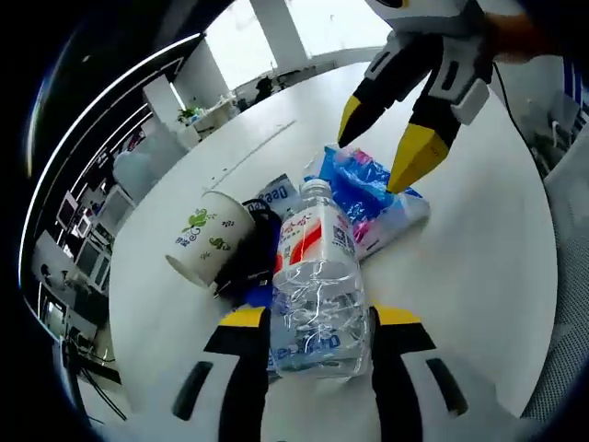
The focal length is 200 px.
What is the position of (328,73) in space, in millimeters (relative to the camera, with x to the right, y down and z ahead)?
(101, -1076, 1054)

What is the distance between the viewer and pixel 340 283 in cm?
10.3

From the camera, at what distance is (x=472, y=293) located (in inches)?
4.57

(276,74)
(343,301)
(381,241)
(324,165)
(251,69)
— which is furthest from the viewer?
(251,69)

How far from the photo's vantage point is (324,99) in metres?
0.542

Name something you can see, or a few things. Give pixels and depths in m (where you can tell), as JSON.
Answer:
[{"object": "white bench", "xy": [479, 276]}, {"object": "packet", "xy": [368, 189], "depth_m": 0.168}]

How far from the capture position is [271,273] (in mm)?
159

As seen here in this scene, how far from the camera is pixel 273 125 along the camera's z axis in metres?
0.496

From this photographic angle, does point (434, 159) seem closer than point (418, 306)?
Yes

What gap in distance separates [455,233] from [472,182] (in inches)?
3.61

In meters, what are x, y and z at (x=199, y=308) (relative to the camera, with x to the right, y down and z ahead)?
(-0.137, 0.098, 0.189)

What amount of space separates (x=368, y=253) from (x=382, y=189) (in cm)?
5.9

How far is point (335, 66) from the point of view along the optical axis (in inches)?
74.34

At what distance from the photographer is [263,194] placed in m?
0.242

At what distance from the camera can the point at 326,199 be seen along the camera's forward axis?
0.511ft

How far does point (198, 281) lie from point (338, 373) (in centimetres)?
14.4

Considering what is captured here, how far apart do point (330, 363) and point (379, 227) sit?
117 millimetres

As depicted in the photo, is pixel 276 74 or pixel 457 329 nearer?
pixel 457 329
